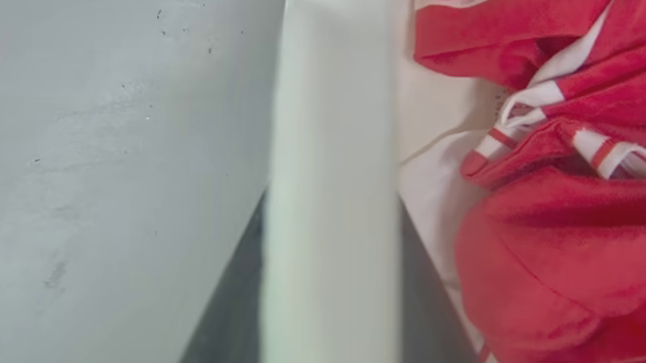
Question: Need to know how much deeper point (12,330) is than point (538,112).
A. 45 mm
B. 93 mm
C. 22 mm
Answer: B.

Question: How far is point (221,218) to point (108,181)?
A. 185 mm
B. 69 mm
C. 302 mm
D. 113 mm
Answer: B.

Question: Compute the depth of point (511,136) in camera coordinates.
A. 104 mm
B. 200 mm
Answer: B.

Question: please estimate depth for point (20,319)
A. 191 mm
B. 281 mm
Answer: B.

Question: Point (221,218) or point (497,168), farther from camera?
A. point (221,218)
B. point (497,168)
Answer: A.

